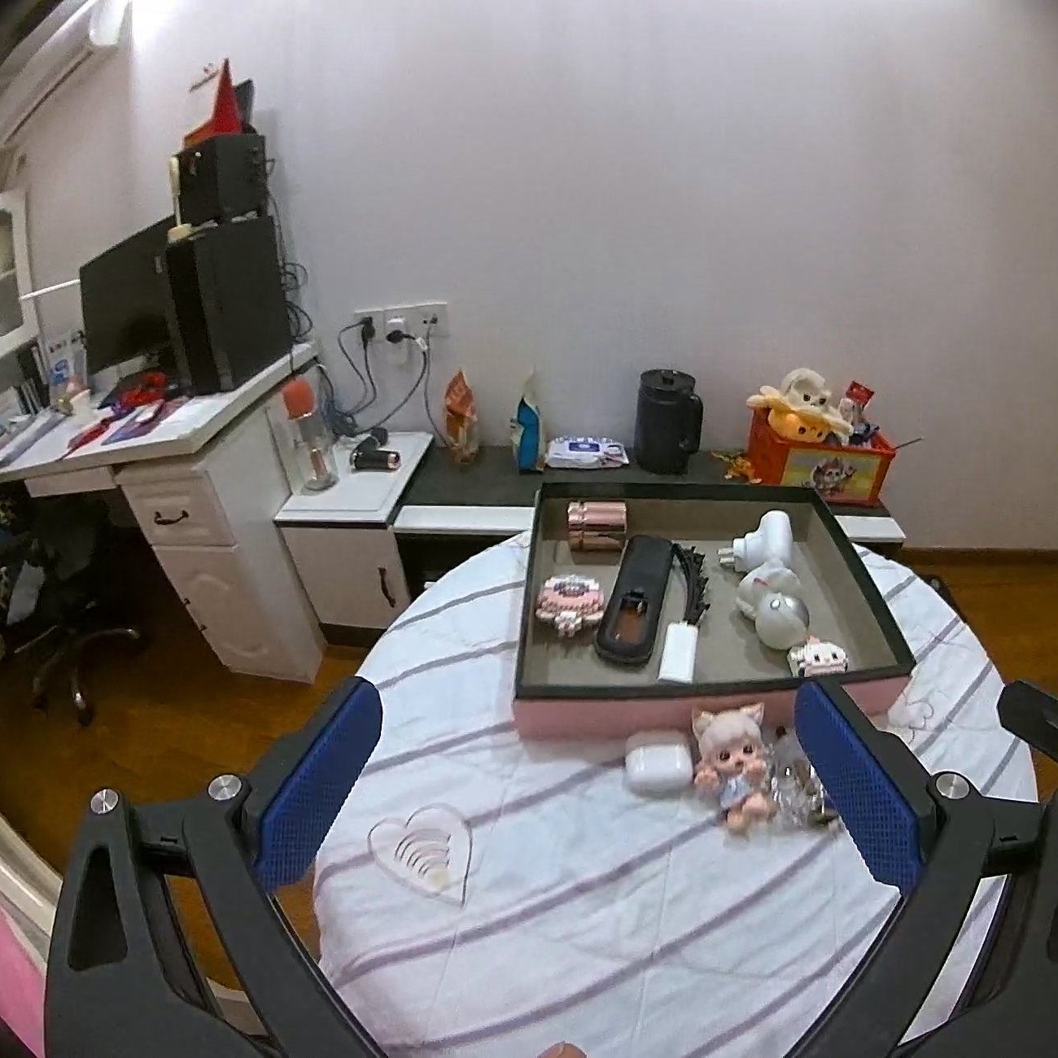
Of the black kettle at pixel (666, 424) and the black case at pixel (631, 602), the one in front from the camera's view is the black case.
Of the silver ball toy at pixel (778, 615) and the shallow pink-sided tray at pixel (644, 717), the one in front from the camera's view is the shallow pink-sided tray.
Of the cat-eared doll at pixel (733, 764) and the copper cylinder at pixel (596, 526), the one in front from the camera's view is the cat-eared doll.
Of the white plug at pixel (767, 542) and the white earbud case at pixel (657, 769), the one in front from the camera's view is the white earbud case.
Of the orange toy box at pixel (819, 464) and the white striped cloth at pixel (596, 894), the one in front from the camera's view is the white striped cloth.
The vector from the shallow pink-sided tray at pixel (644, 717) to the black case at pixel (631, 602) has a length of 11.8cm.
The span of the copper cylinder at pixel (596, 526) from edge to edge is 5.4cm.
